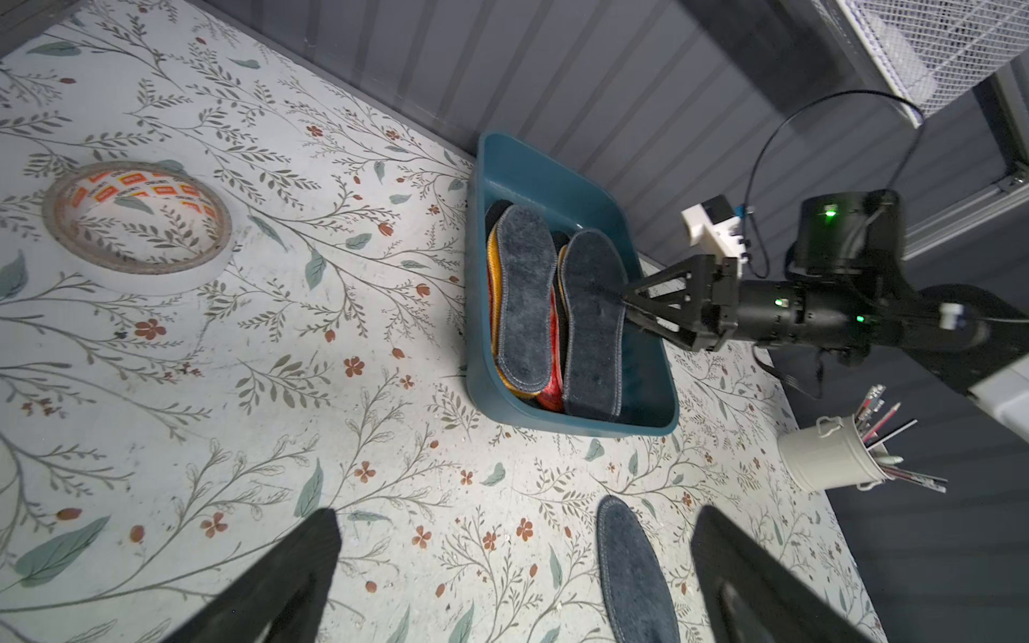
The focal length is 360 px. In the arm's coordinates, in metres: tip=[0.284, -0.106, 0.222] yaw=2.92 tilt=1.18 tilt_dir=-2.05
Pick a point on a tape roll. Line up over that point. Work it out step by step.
Tape roll: at (136, 222)
Where the gripper would land: (350, 573)
Offset right in the picture ≈ -0.199 m
Offset up in the picture ≈ 0.191 m
Picture right, in the arm's axes = (cos(yaw), sin(yaw)) = (cos(2.92), sin(2.92)) = (-0.976, 0.220)
Picture up, in the arm's axes = (-sin(yaw), cos(yaw)) = (-0.220, -0.976)
Move = offset right × picture right + offset up × picture up = -0.199 × (-0.976, 0.220) + 0.191 × (-0.220, -0.976) = (0.152, -0.230) m
Target = tip + move = (0.284, -0.106) + (0.152, -0.230) = (0.436, -0.336) m
Distance to move = √(0.152² + (-0.230)²) = 0.276 m
Lined up already (within 0.02 m)? 0.276 ≥ 0.02, so no
